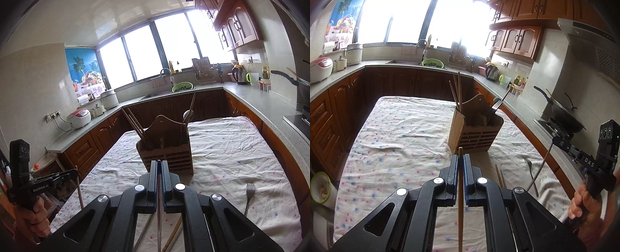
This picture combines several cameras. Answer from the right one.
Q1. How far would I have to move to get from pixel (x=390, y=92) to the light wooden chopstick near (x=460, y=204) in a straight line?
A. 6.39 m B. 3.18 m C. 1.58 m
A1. C

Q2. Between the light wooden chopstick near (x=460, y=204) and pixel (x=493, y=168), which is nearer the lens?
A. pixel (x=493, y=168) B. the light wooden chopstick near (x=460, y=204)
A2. B

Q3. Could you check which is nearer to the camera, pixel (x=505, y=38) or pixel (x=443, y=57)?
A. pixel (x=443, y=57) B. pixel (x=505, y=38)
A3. B

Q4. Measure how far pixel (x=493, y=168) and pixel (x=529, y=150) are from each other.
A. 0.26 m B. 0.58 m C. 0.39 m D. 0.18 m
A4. A

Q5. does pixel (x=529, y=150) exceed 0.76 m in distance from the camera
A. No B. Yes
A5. A

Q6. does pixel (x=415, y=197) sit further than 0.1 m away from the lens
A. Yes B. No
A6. B

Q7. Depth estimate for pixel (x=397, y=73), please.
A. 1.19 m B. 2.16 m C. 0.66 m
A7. A

